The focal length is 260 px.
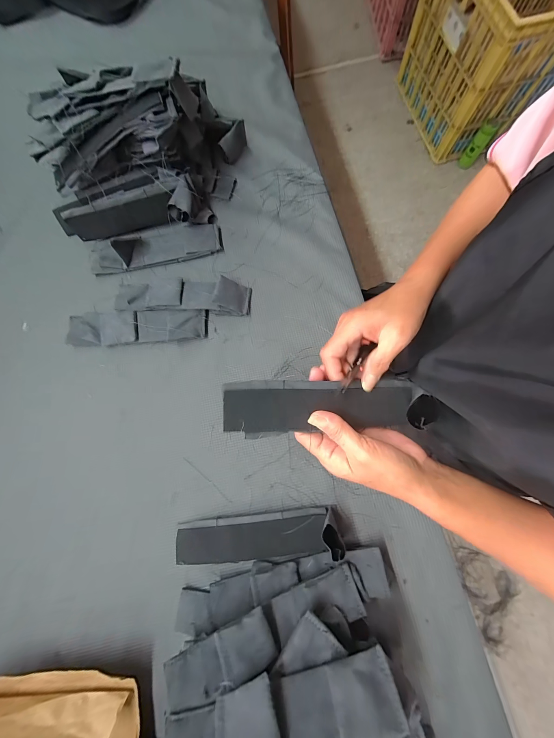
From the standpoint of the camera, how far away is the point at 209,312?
0.380m

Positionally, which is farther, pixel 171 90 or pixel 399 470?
pixel 171 90

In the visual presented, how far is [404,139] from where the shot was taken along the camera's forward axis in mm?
1394

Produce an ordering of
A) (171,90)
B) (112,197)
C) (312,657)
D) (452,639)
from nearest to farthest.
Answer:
(312,657) → (452,639) → (171,90) → (112,197)

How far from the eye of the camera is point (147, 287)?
1.285 feet

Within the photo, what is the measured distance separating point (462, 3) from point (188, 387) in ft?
5.807

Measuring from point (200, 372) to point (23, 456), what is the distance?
0.285 meters

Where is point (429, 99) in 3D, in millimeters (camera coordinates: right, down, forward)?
(742, -1308, 1272)

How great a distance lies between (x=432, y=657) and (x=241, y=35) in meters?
1.024

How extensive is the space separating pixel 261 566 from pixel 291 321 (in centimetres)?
31.0

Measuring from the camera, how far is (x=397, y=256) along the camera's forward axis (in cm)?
128.5

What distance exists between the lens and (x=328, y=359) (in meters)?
0.241

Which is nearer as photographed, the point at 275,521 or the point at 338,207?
the point at 275,521

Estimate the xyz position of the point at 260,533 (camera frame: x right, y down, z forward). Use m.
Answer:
(-0.020, 0.193, 0.308)

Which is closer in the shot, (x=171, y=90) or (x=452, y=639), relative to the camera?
(x=452, y=639)

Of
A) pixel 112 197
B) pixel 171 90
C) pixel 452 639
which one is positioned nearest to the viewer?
pixel 452 639

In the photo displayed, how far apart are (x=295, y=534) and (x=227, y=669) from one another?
12.5cm

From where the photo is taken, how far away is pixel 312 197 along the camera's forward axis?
1.371 feet

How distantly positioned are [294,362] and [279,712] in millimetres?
329

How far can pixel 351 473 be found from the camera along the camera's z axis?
0.216 m

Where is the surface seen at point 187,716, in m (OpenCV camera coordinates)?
(-0.078, 0.302, 0.227)

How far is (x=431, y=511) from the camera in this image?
213mm

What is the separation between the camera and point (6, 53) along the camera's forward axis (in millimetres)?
549
